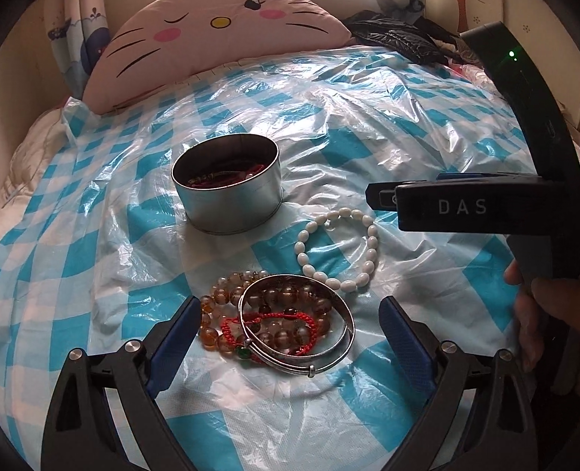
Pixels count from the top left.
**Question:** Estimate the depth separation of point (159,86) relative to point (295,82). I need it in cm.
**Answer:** 19.5 cm

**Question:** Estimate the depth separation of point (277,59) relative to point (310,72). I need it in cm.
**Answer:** 10.1 cm

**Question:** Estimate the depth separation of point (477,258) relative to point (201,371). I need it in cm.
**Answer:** 2.4 cm

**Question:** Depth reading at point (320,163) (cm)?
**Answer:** 23.9 cm

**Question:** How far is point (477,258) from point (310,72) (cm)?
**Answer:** 62.6 cm

